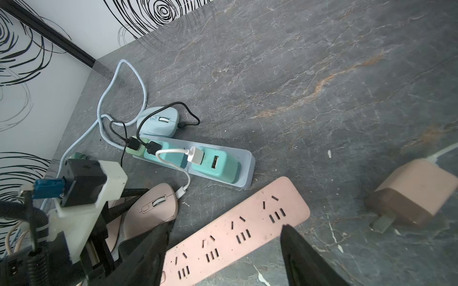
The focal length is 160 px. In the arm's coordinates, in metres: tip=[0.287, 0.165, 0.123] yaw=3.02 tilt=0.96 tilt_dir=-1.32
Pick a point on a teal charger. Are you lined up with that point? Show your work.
Teal charger: at (218, 166)
Going straight down, the gripper lands at: (263, 226)
Gap right in the picture ≈ -0.028 m
Gap up in the picture ≈ 0.051 m
Picture right, in the arm's axes = (cos(yaw), sin(yaw)) = (cos(3.02), sin(3.02)) = (-0.993, 0.121)
Picture up, in the arm's axes = (-sin(yaw), cos(yaw)) = (-0.121, -0.993)
Move = gap right × picture right + gap up × picture up = -0.028 × (-0.993, 0.121) + 0.051 × (-0.121, -0.993) = (0.022, -0.054) m
Goal = tip + move = (0.287, 0.165) + (0.022, -0.054) = (0.309, 0.111) m
Length of the move = √(0.022² + (-0.054)²) = 0.058 m
Lined up (within 0.02 m)? 0.058 ≥ 0.02, so no
